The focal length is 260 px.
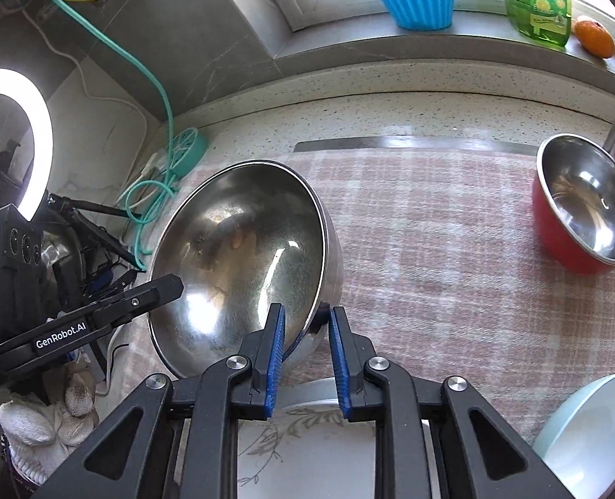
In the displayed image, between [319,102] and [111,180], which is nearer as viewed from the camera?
[319,102]

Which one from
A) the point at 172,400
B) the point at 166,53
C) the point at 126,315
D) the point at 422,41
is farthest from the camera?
the point at 166,53

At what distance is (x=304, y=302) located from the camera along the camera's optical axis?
0.481 feet

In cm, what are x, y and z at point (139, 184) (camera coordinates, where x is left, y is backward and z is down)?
(27.0, -35.1, -10.4)

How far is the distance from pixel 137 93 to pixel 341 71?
0.446 m

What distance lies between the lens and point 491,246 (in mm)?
167

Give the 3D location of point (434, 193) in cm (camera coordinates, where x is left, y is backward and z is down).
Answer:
(-10.9, -20.4, -4.8)

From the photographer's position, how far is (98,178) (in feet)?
1.321

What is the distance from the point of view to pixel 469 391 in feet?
0.202

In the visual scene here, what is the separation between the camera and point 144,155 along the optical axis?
1.590ft

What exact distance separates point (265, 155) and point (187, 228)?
20.9 cm

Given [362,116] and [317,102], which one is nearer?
[362,116]

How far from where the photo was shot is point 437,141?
0.829 feet

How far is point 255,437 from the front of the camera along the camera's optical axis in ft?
0.462

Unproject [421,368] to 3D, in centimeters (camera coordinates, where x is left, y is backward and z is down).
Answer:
(-8.0, -15.8, 8.4)

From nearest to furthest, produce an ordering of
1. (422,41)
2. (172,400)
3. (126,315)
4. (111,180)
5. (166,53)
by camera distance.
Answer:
(172,400), (126,315), (422,41), (166,53), (111,180)

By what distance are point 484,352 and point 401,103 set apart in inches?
12.21

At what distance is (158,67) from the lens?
0.344 meters

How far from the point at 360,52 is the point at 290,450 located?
433 mm

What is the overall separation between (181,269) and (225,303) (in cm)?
4.7

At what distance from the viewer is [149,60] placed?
1.058ft

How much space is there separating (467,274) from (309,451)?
169 millimetres

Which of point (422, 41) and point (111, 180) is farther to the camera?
point (111, 180)
